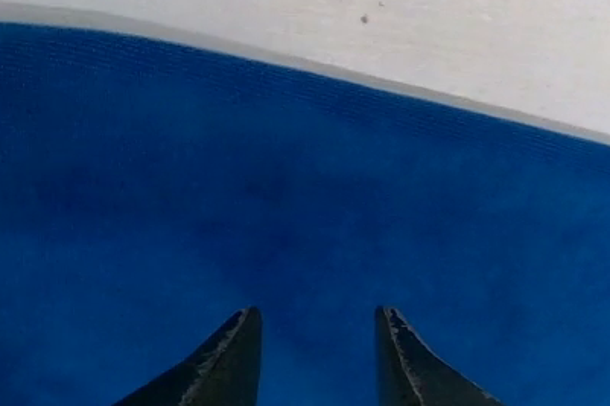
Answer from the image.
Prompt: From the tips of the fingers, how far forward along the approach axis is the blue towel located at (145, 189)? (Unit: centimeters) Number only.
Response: 4.5

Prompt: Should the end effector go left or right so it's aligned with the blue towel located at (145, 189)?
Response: left

